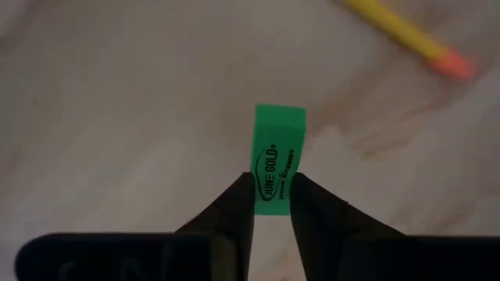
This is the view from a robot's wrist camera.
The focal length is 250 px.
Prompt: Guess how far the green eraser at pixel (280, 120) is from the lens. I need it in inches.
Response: Roughly 3.6 inches from the viewpoint.

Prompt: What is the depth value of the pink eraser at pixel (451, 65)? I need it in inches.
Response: It's roughly 5.5 inches from the lens.

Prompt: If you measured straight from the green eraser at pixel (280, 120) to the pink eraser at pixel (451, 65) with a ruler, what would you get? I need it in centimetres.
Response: roughly 11.8 centimetres

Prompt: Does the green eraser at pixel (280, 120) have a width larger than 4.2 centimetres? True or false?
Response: False

